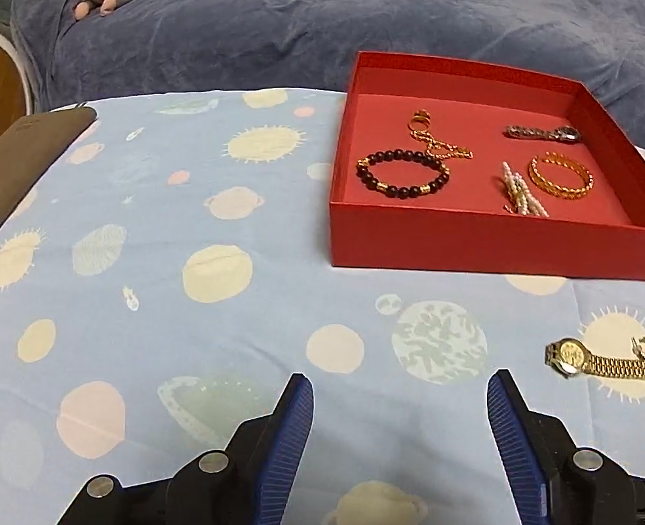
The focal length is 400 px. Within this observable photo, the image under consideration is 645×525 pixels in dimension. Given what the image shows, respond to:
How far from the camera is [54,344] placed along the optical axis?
0.21 meters

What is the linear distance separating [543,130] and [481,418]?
31.1cm

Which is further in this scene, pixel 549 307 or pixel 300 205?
pixel 300 205

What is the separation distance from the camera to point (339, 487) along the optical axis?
0.16 metres

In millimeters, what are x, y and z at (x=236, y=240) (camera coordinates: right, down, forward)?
(-56, -14, 262)

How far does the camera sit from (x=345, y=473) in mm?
164

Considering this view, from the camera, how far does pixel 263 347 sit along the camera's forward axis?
21.0 cm

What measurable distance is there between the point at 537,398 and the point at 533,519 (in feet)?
0.45

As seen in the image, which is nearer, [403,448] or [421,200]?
[403,448]

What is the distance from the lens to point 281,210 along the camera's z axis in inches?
11.02

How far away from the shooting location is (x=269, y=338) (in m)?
0.21

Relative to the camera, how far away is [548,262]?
0.22 metres

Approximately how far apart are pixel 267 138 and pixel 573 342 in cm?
28.6

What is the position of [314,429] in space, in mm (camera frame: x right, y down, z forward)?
(-6, 77, 179)

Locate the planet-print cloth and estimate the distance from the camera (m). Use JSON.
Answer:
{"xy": [170, 314], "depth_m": 0.227}

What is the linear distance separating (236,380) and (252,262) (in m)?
0.08

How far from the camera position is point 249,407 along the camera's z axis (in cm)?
18.8

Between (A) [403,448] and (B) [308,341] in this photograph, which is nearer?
(A) [403,448]

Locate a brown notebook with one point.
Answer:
[9, 176]
